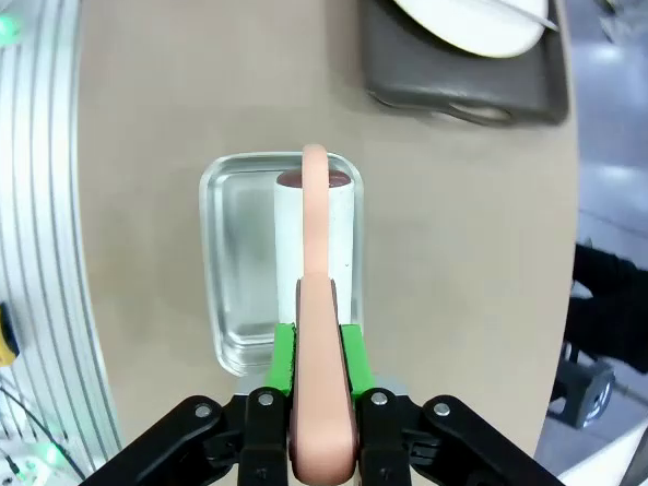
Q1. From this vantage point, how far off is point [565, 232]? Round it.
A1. 47 cm

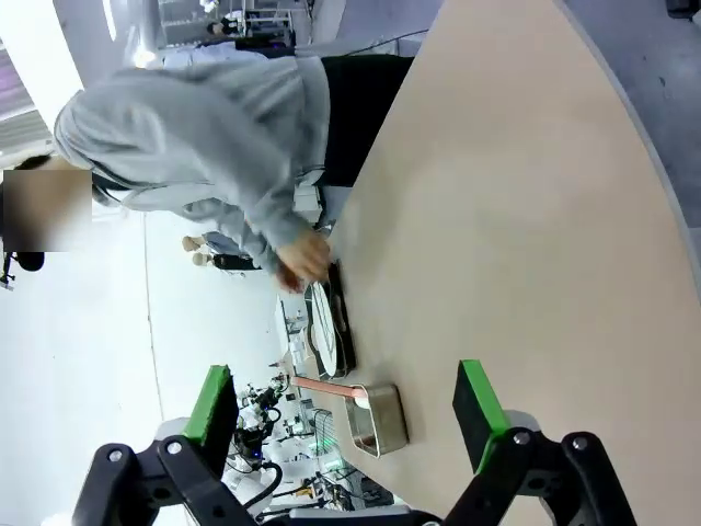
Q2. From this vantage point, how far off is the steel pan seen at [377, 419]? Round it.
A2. 59 cm

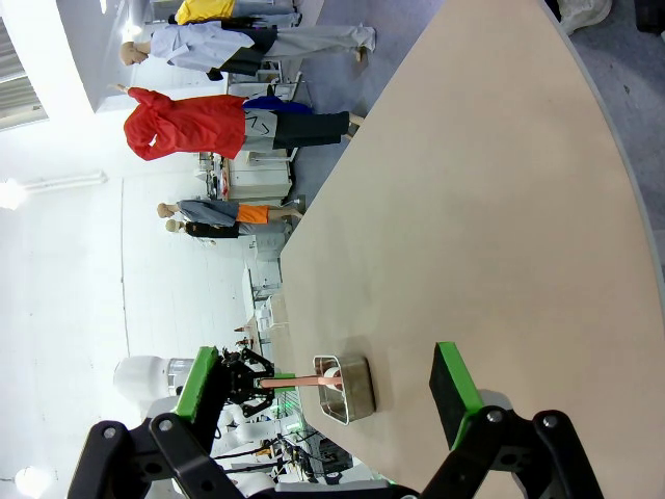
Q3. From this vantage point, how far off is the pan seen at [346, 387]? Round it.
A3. 61 cm

